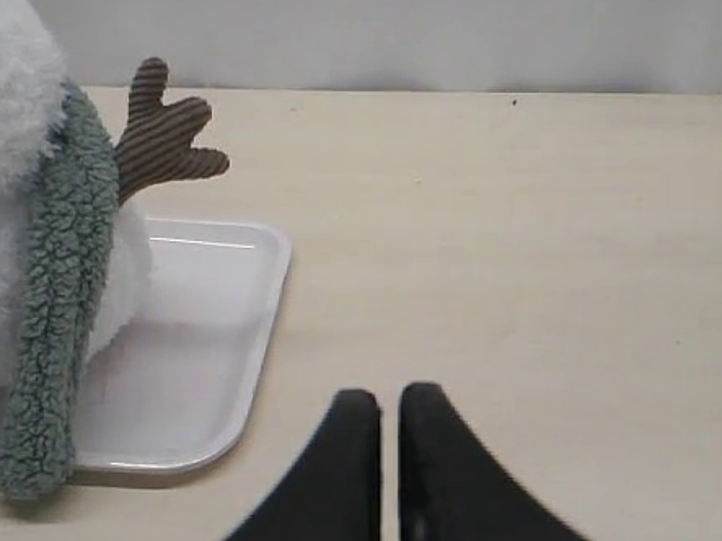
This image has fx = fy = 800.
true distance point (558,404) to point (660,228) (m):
0.19
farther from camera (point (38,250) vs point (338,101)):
point (338,101)
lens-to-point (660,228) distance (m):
0.53
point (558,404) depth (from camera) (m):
0.39
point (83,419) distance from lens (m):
0.37
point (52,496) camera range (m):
0.33
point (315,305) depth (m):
0.44
